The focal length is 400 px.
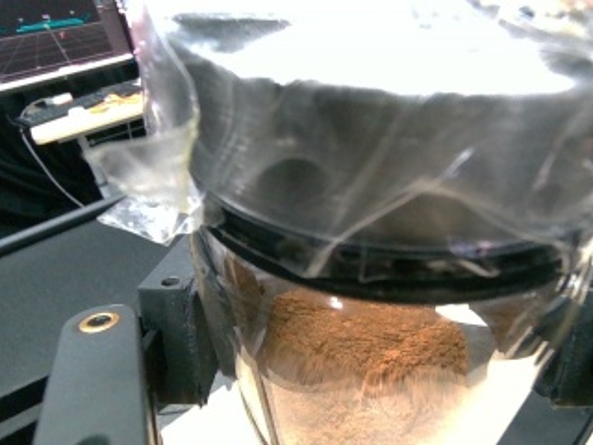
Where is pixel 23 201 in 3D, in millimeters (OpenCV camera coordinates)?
(-1151, -90, 1781)

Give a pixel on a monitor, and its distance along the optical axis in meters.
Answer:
(34,38), 1.422 meters

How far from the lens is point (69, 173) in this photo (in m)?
1.821

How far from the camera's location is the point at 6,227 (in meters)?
1.789

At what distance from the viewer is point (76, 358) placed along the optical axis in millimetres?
65

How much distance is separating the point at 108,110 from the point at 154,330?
4.720ft

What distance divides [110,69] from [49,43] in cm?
20.6

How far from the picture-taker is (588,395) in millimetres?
77

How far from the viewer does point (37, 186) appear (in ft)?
5.852

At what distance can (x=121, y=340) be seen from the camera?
0.226 ft

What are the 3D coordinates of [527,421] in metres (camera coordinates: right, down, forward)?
(0.213, 0.184, 0.353)

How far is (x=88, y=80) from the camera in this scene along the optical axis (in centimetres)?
157.1

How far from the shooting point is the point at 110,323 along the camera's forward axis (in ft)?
0.240

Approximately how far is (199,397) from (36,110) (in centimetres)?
171.0
